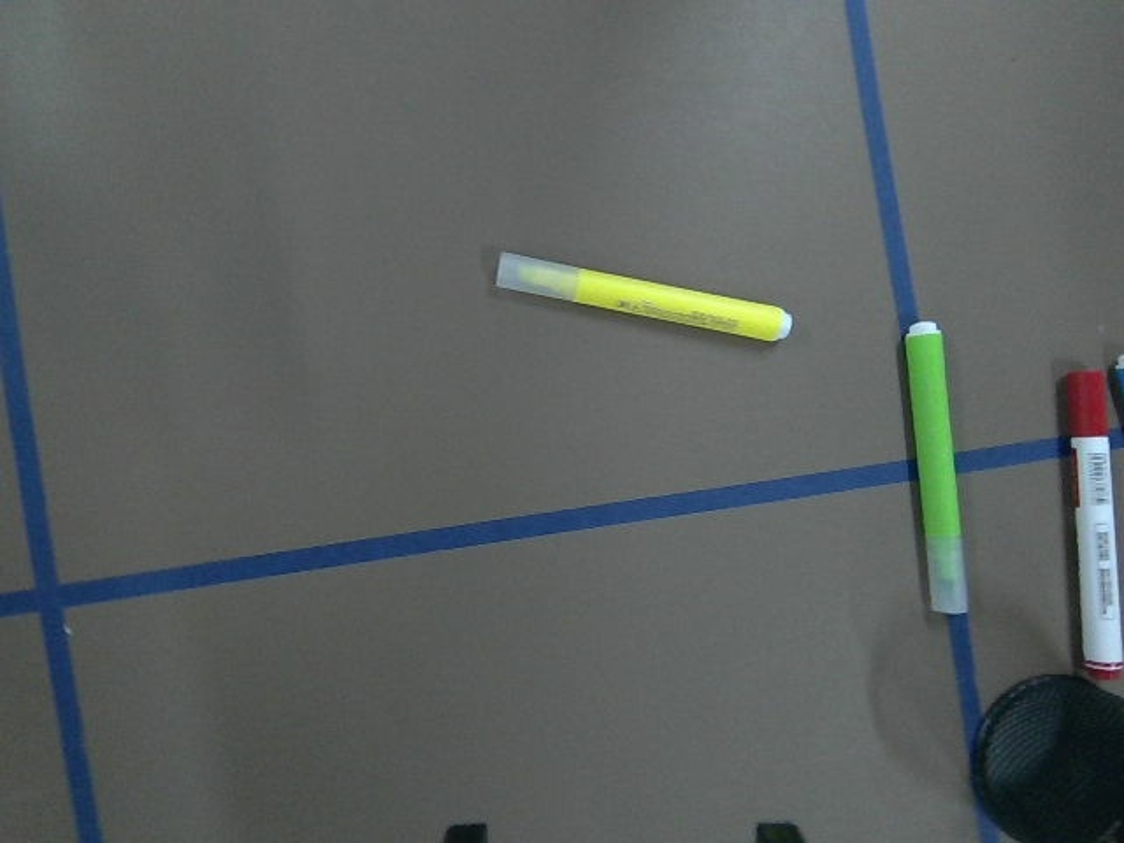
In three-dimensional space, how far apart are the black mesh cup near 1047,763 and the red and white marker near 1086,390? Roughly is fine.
17 cm.
